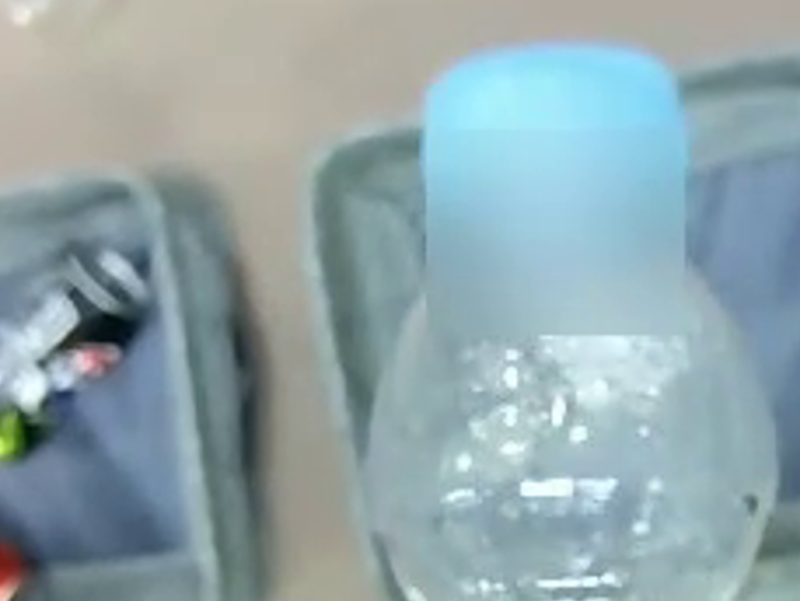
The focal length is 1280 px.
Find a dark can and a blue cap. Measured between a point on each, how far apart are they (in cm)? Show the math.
Dark can: pixel (85, 312), depth ≈ 57.7 cm
Blue cap: pixel (550, 141), depth ≈ 12.1 cm
Offset in the image plane ≈ 20.8 cm
Depth offset = 57.7 − 12.1 = 45.6 cm
Total distance = √(offset in the image plane² + depth offset²) = √(20.8² + 45.6²) = 50.1 cm
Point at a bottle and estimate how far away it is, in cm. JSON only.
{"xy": [567, 428], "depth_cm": 11.3}
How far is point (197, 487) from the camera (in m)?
0.54
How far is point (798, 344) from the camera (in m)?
0.57
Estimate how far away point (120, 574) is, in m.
0.64
